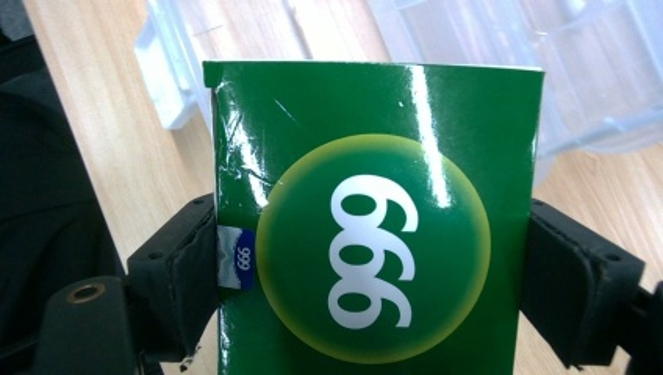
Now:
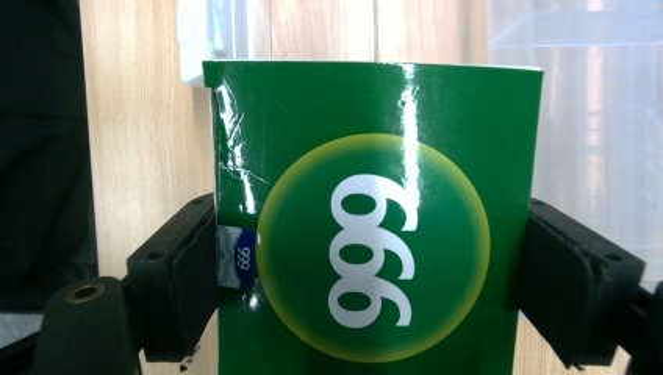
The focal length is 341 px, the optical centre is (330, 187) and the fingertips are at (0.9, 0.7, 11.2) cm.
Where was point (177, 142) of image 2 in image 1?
[175, 186]
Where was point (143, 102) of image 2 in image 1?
[136, 163]
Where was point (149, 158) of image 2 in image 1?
[156, 207]
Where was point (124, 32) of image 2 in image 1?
[104, 113]
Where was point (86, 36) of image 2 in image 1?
[72, 119]
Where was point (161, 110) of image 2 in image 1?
[153, 164]
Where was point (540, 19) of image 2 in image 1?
out of view
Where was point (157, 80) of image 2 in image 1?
[142, 141]
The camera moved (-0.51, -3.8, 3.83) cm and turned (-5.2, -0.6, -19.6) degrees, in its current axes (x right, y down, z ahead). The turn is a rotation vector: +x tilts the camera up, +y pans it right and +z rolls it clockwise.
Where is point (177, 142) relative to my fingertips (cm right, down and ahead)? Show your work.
Match in image 1: (175, 186)
Lens distortion: small
Corrected for the turn = (175, 186) rotated by (5.2, 0.6, 19.6) degrees = (192, 104)
Shift in y = 104 − 142 = -38 px
Pixels from centre = 104 − 187 = -83 px
Depth = (focal length × move down − pixels from centre × move ahead) / shift = (341 × (-3.8) − (-83) × 3.83) / (-38) = (-1295.8 − (-317.89)) / (-38) = -977.91 / (-38) = 25.7 cm
Right of the camera = (x − centre x) × depth / focal length = (177 − 330) × 25.7 / 341 = -11.5 cm
Down from the camera = (y − centre y) × depth / focal length = (142 − 187) × 25.7 / 341 = -3.4 cm
Offset = (right, down, depth) − fingertips = (-11.5, -3.4, 25.7) − (0.9, 0.7, 11.2) = (-12.4, -4.1, 14.5) cm
Would closing now pinch that exact spot? no
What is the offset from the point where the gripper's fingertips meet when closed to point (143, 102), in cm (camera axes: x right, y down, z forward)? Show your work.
Match in image 1: (136, 163)
Lens distortion: small
Corrected for the turn = (136, 163) rotated by (5.2, 0.6, 19.6) degrees = (162, 68)
Shift in y = 68 − 102 = -34 px
Pixels from centre = 68 − 187 = -119 px
Depth = (focal length × move down − pixels from centre × move ahead) / shift = (341 × (-3.8) − (-119) × 3.83) / (-34) = (-1295.8 − (-455.77)) / (-34) = -840.03 / (-34) = 24.7 cm
Right of the camera ≈ -13.7 cm
Down from the camera ≈ -6.2 cm
Offset = (right, down, depth) − fingertips = (-13.7, -6.2, 24.7) − (0.9, 0.7, 11.2) = (-14.6, -6.9, 13.5) cm
Would closing now pinch that exact spot? no
